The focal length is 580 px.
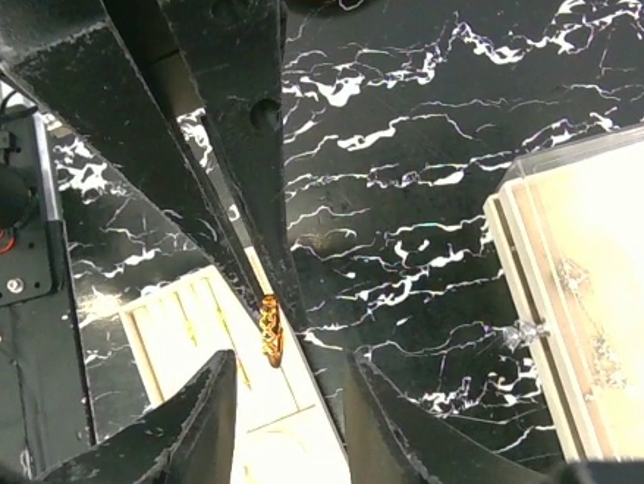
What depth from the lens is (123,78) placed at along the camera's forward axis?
0.11 m

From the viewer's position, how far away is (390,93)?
54.3cm

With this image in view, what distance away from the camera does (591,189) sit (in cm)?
44.5

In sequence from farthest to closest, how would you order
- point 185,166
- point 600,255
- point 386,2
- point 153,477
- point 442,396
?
point 386,2 > point 442,396 > point 600,255 > point 185,166 > point 153,477

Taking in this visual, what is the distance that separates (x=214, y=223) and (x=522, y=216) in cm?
33.8

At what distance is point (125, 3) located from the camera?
0.380 ft

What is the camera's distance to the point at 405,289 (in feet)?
1.64

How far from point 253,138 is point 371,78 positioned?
43.4 centimetres

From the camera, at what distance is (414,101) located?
0.54m

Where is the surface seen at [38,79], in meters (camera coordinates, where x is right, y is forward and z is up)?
(-0.050, 0.102, 0.029)

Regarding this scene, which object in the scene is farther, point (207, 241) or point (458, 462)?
point (207, 241)

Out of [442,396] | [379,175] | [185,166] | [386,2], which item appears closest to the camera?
[185,166]

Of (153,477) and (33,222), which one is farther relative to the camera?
(33,222)

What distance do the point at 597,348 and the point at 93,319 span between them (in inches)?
16.92

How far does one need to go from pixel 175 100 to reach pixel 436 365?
0.37 m

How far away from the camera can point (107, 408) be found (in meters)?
0.50

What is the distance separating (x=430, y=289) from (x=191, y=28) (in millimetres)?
416

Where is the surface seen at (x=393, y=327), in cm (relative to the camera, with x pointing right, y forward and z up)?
(6.1, 49.4, -7.4)

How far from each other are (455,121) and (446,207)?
8.1 cm

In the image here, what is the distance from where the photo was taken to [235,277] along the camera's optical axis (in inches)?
6.55

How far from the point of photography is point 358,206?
52.2 cm

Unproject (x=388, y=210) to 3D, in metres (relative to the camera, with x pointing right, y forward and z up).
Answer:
(0.058, 0.518, 0.027)

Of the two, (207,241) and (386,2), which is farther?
(386,2)
